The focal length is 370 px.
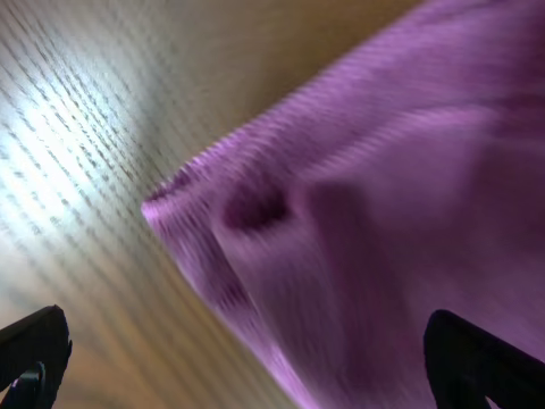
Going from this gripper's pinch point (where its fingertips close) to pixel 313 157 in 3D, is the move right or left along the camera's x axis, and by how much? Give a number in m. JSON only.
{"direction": "right", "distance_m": 0.022}

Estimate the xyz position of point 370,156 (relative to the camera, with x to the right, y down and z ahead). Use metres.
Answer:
(0.032, -0.016, 0.125)

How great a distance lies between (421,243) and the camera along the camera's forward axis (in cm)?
13.6

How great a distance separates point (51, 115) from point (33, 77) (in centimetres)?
1.3

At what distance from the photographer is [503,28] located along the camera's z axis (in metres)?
0.112

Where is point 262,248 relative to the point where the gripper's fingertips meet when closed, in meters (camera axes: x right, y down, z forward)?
(0.005, -0.019, 0.032)

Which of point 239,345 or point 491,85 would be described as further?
point 239,345

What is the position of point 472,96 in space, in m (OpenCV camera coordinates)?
(0.062, -0.034, 0.119)

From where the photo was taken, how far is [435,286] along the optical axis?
0.144 m

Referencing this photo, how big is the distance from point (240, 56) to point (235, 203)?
0.154ft

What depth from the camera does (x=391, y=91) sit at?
117 millimetres

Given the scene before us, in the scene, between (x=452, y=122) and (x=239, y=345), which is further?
(x=239, y=345)

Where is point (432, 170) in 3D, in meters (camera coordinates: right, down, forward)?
(0.053, -0.011, 0.127)

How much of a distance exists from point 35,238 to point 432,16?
0.153m

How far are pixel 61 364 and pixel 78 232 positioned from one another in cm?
5.5

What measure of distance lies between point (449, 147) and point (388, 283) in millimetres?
54

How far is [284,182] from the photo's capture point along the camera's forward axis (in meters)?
0.124

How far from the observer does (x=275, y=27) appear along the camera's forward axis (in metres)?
0.111

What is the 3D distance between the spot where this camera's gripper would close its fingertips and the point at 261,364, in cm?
6.8

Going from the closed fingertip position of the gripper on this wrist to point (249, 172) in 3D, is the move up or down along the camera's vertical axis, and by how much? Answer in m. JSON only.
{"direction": "up", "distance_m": 0.045}

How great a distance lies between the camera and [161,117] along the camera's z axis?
0.118m

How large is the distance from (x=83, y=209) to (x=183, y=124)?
50 millimetres

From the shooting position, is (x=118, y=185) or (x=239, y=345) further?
(x=239, y=345)

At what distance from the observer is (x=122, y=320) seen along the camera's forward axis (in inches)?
5.75

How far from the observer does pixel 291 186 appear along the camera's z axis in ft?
0.408
